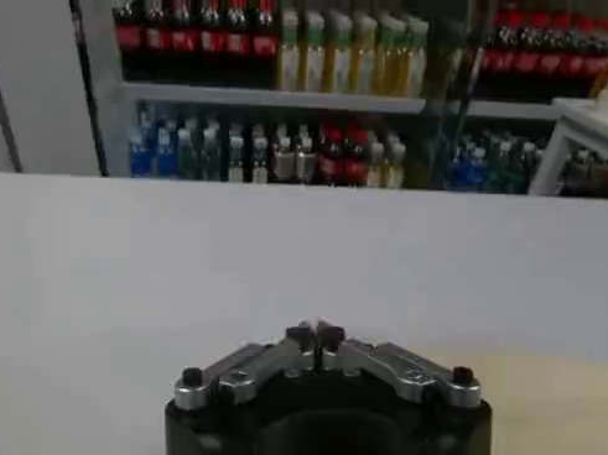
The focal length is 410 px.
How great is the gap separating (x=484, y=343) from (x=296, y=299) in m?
0.142

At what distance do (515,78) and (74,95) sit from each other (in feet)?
5.473

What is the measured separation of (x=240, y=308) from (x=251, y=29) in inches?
38.90

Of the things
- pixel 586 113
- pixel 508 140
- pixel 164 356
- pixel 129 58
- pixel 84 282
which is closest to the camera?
pixel 164 356

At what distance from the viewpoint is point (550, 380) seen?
0.908ft

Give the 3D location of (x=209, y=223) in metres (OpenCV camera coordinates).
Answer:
(-0.093, -0.004, 0.402)

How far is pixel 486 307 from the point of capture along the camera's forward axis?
1.101 ft

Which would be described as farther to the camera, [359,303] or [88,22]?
[88,22]

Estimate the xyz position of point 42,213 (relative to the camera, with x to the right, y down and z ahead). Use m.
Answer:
(-0.256, -0.014, 0.389)

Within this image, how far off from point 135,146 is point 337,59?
634 millimetres

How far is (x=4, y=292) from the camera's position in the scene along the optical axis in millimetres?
293

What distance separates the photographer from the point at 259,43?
3.620ft

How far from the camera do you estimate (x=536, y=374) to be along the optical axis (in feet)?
0.917

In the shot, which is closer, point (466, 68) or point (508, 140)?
point (466, 68)

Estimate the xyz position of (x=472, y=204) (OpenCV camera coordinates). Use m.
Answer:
(0.200, -0.027, 0.492)

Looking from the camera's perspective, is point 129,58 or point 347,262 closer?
point 347,262

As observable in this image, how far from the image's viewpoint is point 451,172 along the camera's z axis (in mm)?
1325

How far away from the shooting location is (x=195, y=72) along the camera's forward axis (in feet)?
3.725

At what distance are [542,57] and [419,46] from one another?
37.0 cm

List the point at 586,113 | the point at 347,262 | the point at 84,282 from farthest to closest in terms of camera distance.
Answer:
the point at 586,113, the point at 347,262, the point at 84,282

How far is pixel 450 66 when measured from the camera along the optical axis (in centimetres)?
109.1

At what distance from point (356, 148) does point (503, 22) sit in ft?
1.750

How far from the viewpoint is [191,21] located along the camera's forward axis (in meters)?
1.064
